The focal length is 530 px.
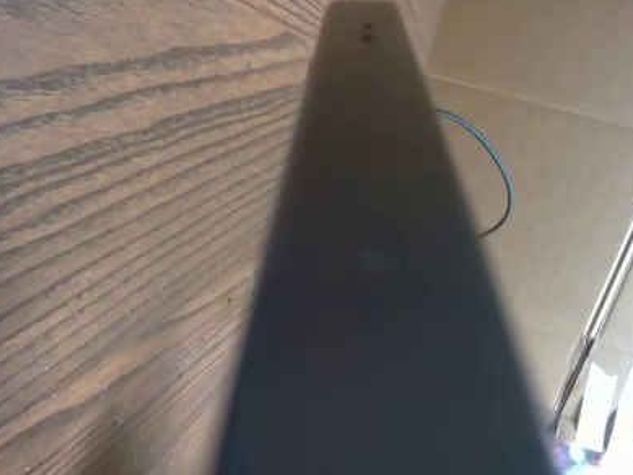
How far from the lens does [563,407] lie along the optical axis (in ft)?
3.397

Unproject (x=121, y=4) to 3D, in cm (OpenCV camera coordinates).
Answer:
(-4.8, -5.8, 13.2)

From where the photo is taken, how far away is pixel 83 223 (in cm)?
14.3

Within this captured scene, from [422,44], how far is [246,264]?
62.7cm

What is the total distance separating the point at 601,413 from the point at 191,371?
102.3 centimetres

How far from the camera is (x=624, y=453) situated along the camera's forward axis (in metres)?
1.022

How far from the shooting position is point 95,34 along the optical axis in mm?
126

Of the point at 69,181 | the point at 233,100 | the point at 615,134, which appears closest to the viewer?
the point at 69,181

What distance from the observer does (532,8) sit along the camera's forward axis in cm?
90.2

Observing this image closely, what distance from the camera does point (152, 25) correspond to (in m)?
0.146

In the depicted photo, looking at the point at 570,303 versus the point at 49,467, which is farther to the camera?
the point at 570,303

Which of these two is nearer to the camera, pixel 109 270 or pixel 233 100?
pixel 109 270

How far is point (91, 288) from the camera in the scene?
0.154 metres

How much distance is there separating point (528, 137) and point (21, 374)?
954mm

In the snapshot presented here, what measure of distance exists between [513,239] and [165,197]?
0.913 metres

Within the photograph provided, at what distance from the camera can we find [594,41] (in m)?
0.889

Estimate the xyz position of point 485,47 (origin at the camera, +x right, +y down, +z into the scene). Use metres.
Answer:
(0.297, -0.332, 0.931)

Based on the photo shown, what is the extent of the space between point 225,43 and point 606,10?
2.985ft

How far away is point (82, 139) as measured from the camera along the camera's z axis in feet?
0.434

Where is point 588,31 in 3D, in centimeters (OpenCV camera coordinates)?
(45.7, -34.6, 88.8)

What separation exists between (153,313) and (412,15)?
531 millimetres

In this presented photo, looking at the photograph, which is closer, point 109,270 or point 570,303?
point 109,270

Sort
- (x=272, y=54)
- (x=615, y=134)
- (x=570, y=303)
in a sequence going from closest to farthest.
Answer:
(x=272, y=54)
(x=615, y=134)
(x=570, y=303)
